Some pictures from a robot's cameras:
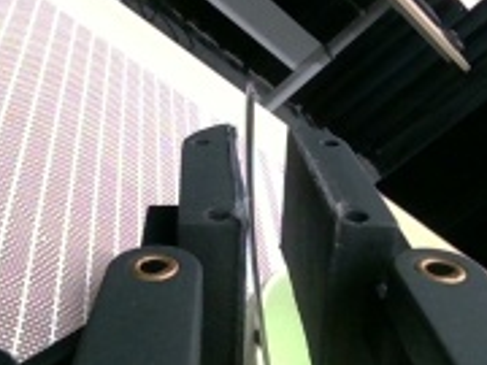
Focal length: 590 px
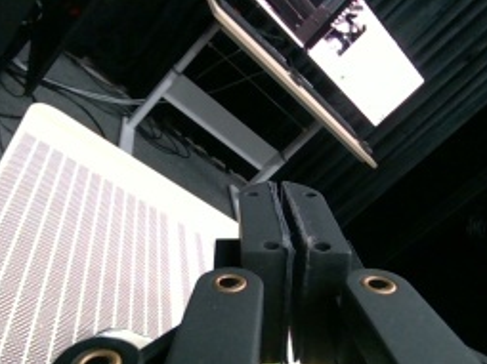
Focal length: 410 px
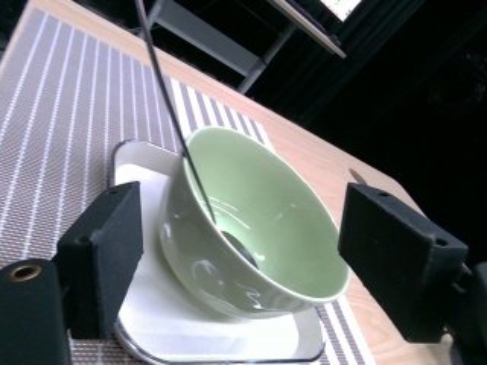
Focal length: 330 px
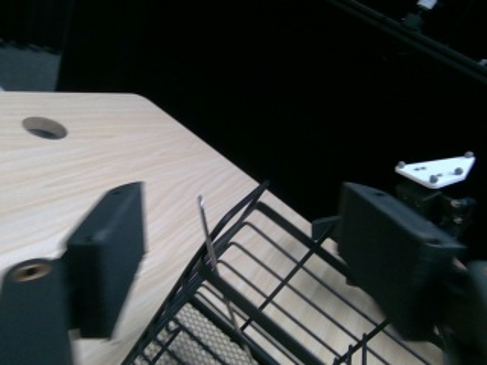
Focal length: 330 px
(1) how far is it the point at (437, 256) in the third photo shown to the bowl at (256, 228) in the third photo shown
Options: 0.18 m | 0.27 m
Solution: 0.18 m
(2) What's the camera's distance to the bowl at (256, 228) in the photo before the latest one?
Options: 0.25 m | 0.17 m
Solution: 0.25 m
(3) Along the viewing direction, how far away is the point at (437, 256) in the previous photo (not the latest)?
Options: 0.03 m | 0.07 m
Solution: 0.07 m
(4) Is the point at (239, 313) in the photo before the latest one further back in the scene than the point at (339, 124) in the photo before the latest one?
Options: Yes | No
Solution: No
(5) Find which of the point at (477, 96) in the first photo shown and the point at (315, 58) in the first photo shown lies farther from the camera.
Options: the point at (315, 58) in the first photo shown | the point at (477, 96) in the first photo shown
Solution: the point at (477, 96) in the first photo shown
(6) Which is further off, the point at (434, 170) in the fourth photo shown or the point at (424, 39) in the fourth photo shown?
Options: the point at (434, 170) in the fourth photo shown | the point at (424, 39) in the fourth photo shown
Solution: the point at (424, 39) in the fourth photo shown
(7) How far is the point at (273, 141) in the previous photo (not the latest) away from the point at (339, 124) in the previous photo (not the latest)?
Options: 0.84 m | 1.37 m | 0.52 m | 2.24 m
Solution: 1.37 m
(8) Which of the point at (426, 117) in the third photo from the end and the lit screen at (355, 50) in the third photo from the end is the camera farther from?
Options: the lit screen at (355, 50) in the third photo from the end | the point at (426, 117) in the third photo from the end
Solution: the point at (426, 117) in the third photo from the end
